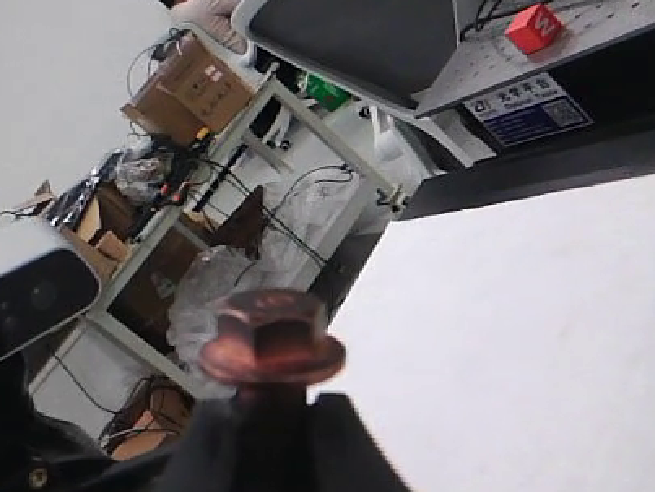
**How far from the camera would you say the surface at (31, 54) is? Reply in plain English.**
The surface at (31, 54) is at a depth of 3.81 m.

**whats closer to the camera the surface at (607, 99) or the surface at (294, 484)
Reply in plain English.**
In the depth comparison of the surface at (607, 99) and the surface at (294, 484), the closer one is the surface at (294, 484).

**what depth is the surface at (30, 30) at
Reply in plain English.**
The depth of the surface at (30, 30) is 3.82 m.

**how far away is the surface at (220, 273) from the camera in this shot
Reply in plain English.**
In camera coordinates, the surface at (220, 273) has a depth of 2.81 m.

**What's the depth of the surface at (220, 59) in this frame? Reply in plain English.**
In camera coordinates, the surface at (220, 59) has a depth of 2.65 m.

